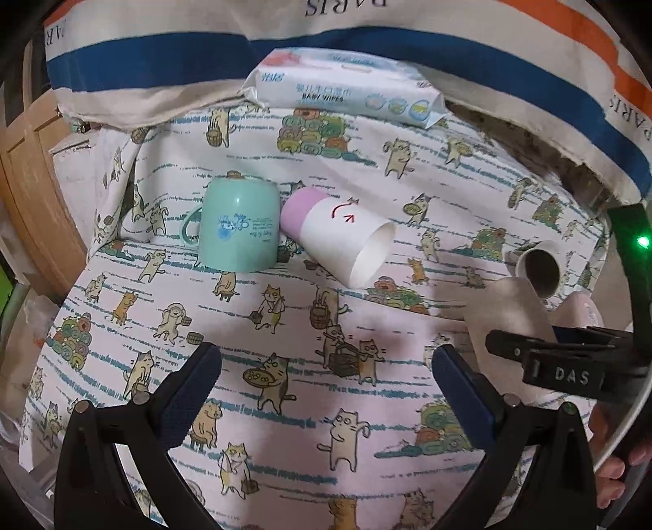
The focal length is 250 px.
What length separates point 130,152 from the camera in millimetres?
190

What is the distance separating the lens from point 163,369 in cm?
17.4

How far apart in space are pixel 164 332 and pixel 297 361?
0.427 ft

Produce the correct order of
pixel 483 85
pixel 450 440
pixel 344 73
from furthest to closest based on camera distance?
pixel 483 85
pixel 344 73
pixel 450 440

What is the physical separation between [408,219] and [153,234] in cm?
35.8

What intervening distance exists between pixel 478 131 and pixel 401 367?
36.7 centimetres

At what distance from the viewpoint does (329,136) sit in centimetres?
23.5

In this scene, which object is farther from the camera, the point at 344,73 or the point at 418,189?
the point at 418,189

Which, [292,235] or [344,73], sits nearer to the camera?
[344,73]

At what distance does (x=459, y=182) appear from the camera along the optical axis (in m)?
0.265

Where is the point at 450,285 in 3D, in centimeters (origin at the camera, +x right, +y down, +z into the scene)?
(15.9, 1.7, 28.9)

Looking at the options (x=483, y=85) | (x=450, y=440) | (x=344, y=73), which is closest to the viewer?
(x=450, y=440)

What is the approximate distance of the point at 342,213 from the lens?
8.98 inches

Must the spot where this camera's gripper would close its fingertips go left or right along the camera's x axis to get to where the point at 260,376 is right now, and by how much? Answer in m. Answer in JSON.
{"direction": "left", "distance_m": 0.053}

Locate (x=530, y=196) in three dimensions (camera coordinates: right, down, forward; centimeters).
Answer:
(31.2, -11.5, 27.0)

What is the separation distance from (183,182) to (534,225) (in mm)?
528

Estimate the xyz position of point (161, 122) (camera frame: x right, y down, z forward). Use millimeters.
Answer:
(-178, -164, 194)

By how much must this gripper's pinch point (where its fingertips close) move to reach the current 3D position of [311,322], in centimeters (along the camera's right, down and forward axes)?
(-1.2, 1.1, 9.6)

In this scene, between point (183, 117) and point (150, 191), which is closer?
point (183, 117)

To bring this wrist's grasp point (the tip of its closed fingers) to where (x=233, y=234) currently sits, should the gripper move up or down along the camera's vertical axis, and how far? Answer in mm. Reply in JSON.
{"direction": "up", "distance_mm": 70}

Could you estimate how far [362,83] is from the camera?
7.48 inches

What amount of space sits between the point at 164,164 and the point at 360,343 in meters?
0.300

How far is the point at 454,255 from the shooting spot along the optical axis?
0.333 metres

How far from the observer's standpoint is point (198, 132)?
0.214 m

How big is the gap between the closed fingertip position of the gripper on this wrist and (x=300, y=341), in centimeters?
9.1

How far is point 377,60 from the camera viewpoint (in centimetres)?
21.1

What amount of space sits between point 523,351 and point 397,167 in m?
0.230
